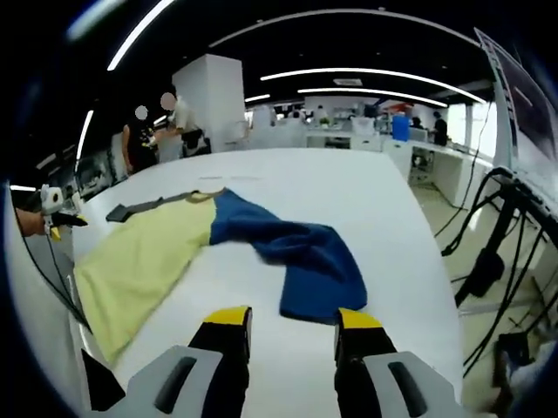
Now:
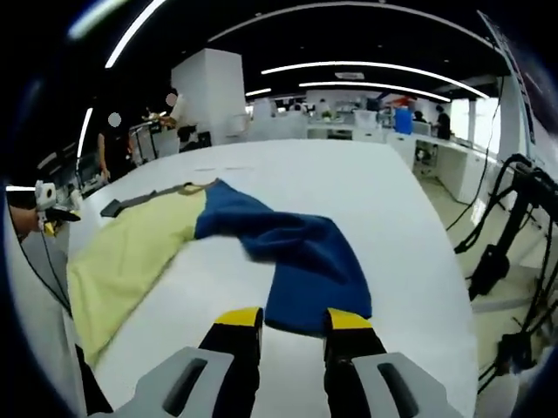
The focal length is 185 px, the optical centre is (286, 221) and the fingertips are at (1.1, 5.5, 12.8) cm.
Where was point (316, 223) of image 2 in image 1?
[319, 231]
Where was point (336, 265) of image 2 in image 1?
[337, 266]
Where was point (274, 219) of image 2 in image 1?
[282, 228]
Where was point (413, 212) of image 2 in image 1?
[405, 220]
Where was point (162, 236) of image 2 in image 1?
[179, 242]
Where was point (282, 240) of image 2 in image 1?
[290, 246]
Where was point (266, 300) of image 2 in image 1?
[280, 297]
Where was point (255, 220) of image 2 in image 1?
[266, 228]
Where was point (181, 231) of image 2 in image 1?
[197, 237]
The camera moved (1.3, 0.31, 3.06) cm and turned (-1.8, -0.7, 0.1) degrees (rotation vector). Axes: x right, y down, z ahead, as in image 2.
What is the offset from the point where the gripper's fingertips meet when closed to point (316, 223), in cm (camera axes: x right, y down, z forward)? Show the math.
Same point in image 1: (319, 231)
Lens distortion: small
Without the rotation = (319, 231) rotated by (1.8, 0.7, -0.1) degrees = (321, 225)
Disparity in x = 321 − 316 = 5 px, too small to triangulate
Depth by eye ≈ 19.8 cm
Right of the camera = (x − centre x) × depth ÷ focal length = (316 − 286) × 19.8 ÷ 185 = 3.2 cm
Down from the camera = (y − centre y) × depth ÷ focal length = (223 − 221) × 19.8 ÷ 185 = 0.2 cm
Offset = (right, down, depth) − fingertips = (3.2, 0.2, 19.8) − (1.1, 5.5, 12.8) = (2.1, -5.3, 7.0) cm
Would the fingertips close on that exact spot? no
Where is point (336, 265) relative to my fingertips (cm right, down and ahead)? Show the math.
Same point in image 1: (337, 266)
Lens distortion: small
Without the rotation = (337, 266) rotated by (1.8, 0.7, -0.1) degrees = (339, 260)
Disparity in y = 260 − 265 = -5 px, too small to triangulate
Depth by eye ≈ 16.1 cm
Right of the camera ≈ 4.6 cm
Down from the camera ≈ 4.0 cm
Offset = (right, down, depth) − fingertips = (4.6, 4.0, 16.1) − (1.1, 5.5, 12.8) = (3.5, -1.5, 3.3) cm
Would the fingertips close on that exact spot? no
